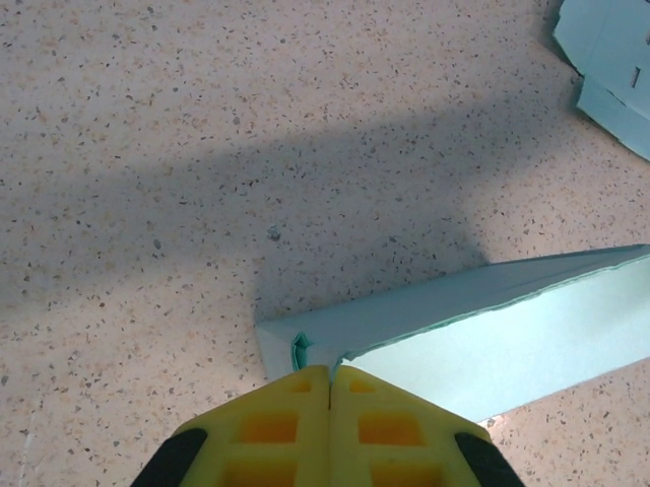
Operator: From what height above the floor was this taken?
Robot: Roughly 8.9 in
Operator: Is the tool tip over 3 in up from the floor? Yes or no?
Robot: Yes
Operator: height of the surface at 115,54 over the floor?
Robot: Roughly 0.0 in
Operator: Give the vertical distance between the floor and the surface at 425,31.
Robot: Roughly 0.0 in
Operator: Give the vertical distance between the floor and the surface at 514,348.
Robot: Roughly 4.3 in
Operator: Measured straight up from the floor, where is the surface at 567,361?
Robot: Roughly 4.2 in
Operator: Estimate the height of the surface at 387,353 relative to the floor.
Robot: Roughly 4.5 in
